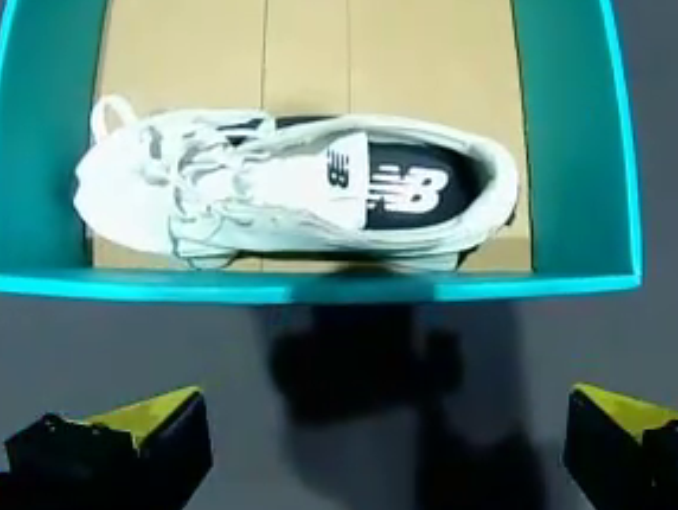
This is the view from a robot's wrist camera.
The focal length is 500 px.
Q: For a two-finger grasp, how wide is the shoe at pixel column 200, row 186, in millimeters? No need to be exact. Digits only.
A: 74
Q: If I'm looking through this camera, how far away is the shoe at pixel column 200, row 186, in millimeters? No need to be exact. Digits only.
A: 269
